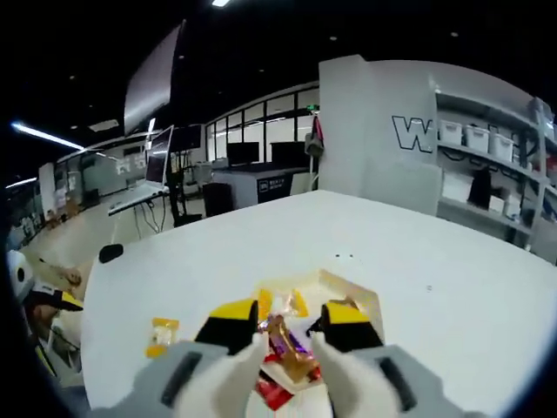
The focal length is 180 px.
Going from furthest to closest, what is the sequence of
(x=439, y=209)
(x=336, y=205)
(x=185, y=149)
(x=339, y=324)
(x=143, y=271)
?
(x=185, y=149) → (x=439, y=209) → (x=336, y=205) → (x=143, y=271) → (x=339, y=324)

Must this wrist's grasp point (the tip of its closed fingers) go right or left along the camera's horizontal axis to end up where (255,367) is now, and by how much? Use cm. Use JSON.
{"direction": "left", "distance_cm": 2.5}

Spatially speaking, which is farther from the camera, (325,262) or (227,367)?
(325,262)

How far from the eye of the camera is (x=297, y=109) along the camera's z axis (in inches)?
128.69

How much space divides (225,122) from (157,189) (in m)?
5.268

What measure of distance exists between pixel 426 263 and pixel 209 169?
4923 mm

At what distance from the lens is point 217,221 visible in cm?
61.5

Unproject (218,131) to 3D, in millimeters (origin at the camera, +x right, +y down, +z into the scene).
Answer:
(-2226, -2836, 5074)

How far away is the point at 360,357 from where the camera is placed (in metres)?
0.052

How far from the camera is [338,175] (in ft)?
7.953

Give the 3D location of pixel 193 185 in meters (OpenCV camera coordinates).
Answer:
(-2.328, -0.832, 4.065)

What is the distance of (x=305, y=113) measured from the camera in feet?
10.525

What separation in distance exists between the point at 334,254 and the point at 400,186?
0.684 m

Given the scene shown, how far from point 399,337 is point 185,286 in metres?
0.382

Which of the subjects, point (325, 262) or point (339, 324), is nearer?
point (339, 324)

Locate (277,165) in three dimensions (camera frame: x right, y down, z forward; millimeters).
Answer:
(-167, -894, 2912)

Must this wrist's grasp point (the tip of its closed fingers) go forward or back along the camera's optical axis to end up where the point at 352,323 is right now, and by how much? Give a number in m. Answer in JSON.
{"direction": "back", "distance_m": 0.049}

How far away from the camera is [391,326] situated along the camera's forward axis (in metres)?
0.213

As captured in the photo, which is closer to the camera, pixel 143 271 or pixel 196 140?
pixel 143 271

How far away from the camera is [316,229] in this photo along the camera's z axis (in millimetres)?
558

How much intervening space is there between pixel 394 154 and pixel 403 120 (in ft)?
1.618

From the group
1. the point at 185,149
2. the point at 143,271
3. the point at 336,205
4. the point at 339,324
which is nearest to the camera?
the point at 339,324

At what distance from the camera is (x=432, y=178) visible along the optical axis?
2.277 ft

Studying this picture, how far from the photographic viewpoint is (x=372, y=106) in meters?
1.881

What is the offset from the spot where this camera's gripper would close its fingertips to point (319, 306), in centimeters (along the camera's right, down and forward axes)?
(4.0, 8.3, 13.4)

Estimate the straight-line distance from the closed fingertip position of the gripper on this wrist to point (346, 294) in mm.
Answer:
184

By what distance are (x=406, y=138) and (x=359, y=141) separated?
662mm
